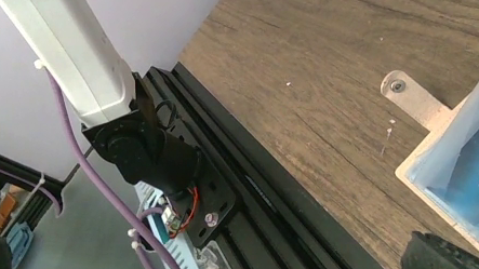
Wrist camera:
Would the part of the holder @ <440, 155> be in the half of this photo touching the neighbouring image if the neighbour went on the left? no
If you counted objects on each side of the photo's vertical midline, which side's count, right or left, would leave out the holder @ <440, 155>? left
